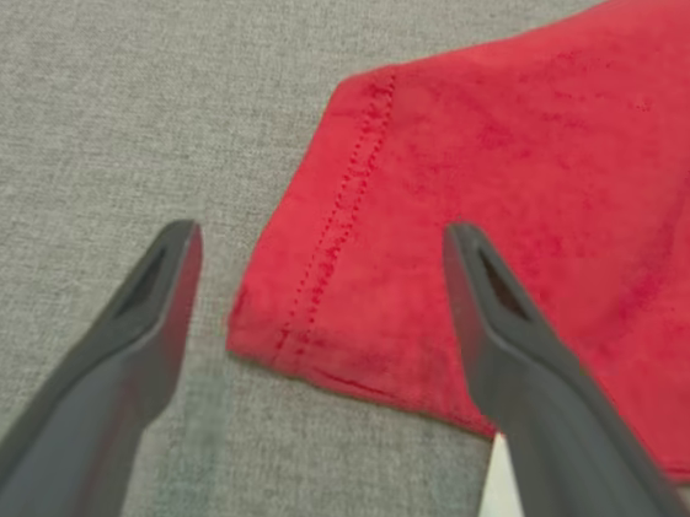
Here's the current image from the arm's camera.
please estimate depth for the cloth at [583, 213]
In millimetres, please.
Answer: Maybe 150 mm.
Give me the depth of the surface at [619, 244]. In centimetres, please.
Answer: Around 14.8 cm.
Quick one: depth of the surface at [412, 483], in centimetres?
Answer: Maybe 12.5 cm.
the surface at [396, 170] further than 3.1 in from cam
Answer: yes
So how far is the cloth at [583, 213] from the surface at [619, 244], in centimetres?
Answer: 1.1 cm or so.
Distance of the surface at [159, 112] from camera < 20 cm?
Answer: yes
